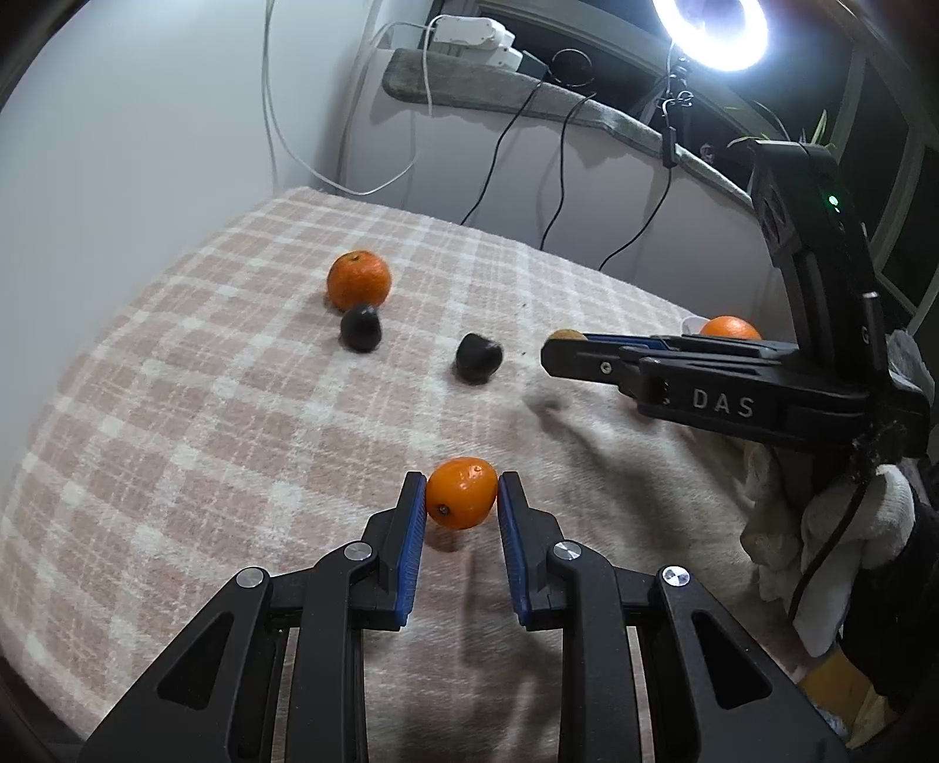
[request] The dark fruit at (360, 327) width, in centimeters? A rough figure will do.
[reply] 2 centimeters, roughly.
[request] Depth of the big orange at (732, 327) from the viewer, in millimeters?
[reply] It's roughly 220 millimeters from the lens.
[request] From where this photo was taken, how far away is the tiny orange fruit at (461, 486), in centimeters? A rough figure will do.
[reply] Close to 11 centimeters.
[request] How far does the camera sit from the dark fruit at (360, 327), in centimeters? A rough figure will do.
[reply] I'd estimate 18 centimeters.
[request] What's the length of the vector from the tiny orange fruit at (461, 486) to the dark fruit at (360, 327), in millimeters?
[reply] They're about 102 millimeters apart.
